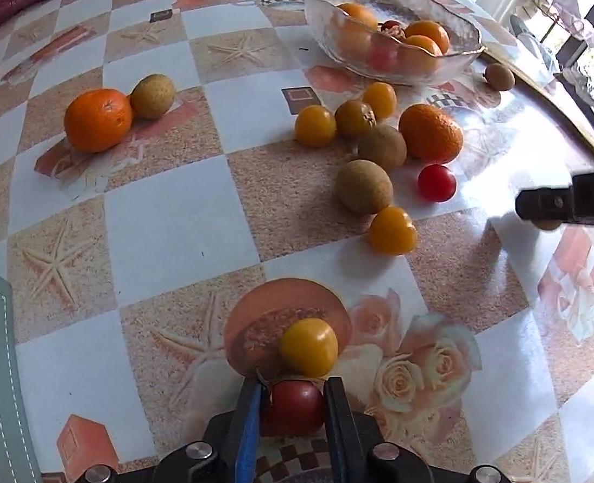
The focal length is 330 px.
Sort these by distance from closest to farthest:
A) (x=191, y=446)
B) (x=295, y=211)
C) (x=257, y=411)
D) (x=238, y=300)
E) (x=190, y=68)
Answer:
(x=191, y=446)
(x=257, y=411)
(x=238, y=300)
(x=295, y=211)
(x=190, y=68)

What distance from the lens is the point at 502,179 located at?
0.189 metres

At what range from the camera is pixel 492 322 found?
145mm

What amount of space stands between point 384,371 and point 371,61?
6.93 inches

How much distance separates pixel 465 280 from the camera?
0.502 ft

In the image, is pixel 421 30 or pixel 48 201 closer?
pixel 48 201

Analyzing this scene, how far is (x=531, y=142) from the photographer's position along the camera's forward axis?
21.6 centimetres

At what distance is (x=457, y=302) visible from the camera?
0.147 m

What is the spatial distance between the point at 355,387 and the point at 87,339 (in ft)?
0.388

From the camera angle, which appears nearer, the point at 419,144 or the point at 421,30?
the point at 419,144

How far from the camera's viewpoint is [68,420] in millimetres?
104

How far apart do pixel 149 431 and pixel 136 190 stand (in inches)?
4.44

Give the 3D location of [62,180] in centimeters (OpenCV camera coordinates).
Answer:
(-13.0, -4.0, 15.4)

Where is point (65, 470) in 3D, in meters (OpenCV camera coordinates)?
(-0.103, 0.094, 0.094)

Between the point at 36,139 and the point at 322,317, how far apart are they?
0.212m

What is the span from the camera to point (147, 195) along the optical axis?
0.504 feet

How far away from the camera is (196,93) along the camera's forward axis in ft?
0.615
